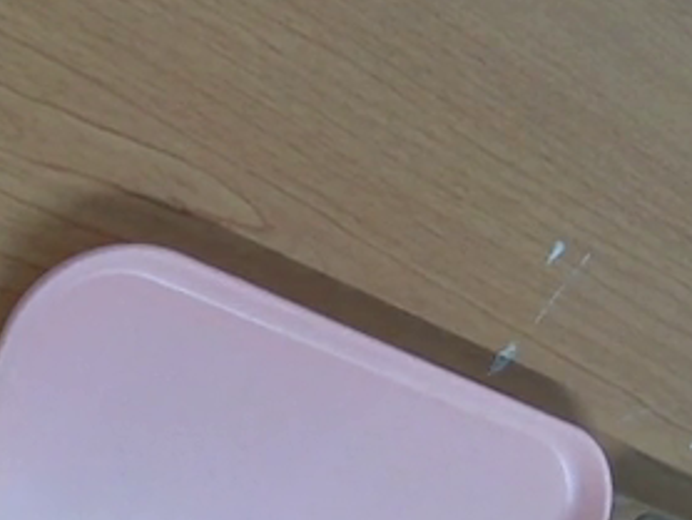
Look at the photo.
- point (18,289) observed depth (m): 0.239
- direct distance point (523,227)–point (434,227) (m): 0.034
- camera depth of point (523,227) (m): 0.320
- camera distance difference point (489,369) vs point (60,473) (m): 0.073
